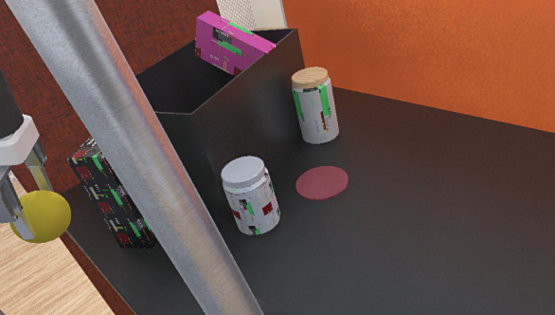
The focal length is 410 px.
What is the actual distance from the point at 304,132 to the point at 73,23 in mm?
694

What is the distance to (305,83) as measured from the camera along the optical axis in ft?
2.691

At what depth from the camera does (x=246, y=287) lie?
33.0cm

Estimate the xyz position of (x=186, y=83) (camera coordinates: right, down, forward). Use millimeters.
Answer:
(-213, -172, 982)

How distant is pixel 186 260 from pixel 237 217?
40.1 cm

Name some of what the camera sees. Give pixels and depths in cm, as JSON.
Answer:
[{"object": "box", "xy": [227, 44], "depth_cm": 83.3}, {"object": "ball", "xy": [44, 215], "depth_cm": 51.2}, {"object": "jar", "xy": [314, 105], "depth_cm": 84.1}]

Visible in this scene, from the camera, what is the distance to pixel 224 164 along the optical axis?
718 millimetres

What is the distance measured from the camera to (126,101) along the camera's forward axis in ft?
0.803

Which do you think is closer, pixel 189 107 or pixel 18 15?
pixel 18 15

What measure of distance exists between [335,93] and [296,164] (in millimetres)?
321

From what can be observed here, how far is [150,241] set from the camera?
0.731 meters

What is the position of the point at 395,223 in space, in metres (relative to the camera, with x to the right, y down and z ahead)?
(0.190, 0.106, 0.652)

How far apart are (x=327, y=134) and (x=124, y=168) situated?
65.6 cm

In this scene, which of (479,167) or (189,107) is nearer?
(479,167)

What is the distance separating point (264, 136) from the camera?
820 millimetres

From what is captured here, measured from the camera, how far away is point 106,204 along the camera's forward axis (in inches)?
27.41

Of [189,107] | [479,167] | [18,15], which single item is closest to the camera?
[18,15]

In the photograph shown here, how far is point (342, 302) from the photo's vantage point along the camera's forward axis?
0.555 metres
